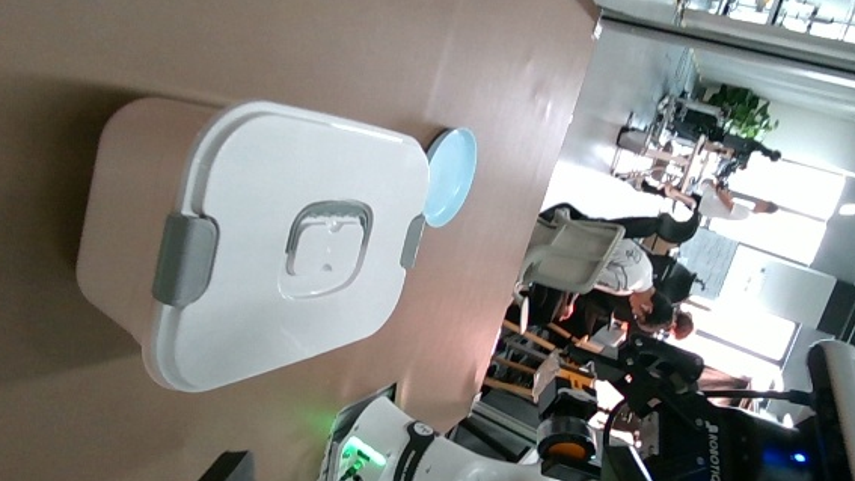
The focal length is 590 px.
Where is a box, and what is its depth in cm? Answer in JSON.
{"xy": [267, 248], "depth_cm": 47.4}
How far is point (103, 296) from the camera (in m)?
0.477
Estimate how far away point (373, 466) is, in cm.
103.0
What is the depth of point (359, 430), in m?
1.050
